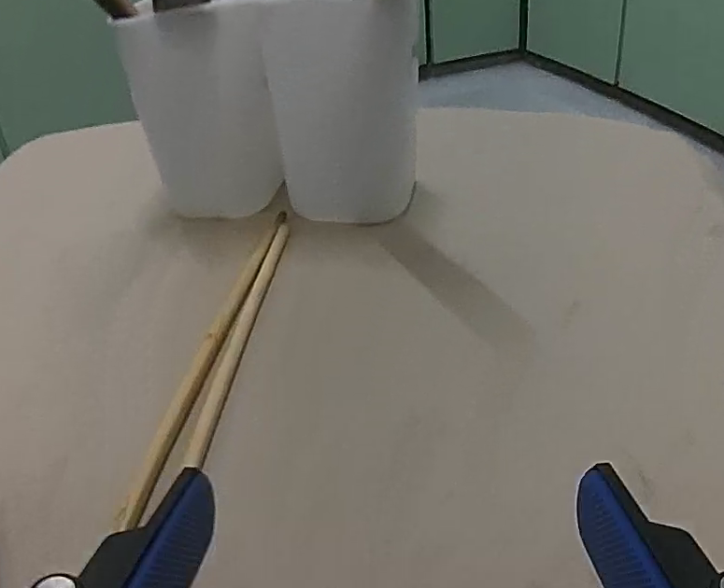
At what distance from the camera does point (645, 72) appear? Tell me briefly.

The depth is 1504 millimetres.

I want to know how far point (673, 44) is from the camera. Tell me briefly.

It's roughly 1366 millimetres from the lens.

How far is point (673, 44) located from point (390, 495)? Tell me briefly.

About 1681 millimetres.

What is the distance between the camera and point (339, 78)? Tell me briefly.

That's 235 millimetres.

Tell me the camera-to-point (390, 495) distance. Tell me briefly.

Close to 171 millimetres.

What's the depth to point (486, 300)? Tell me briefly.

Close to 238 millimetres.

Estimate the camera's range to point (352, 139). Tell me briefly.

Looks like 257 millimetres.

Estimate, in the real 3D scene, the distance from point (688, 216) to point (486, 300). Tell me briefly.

Roughly 139 millimetres.

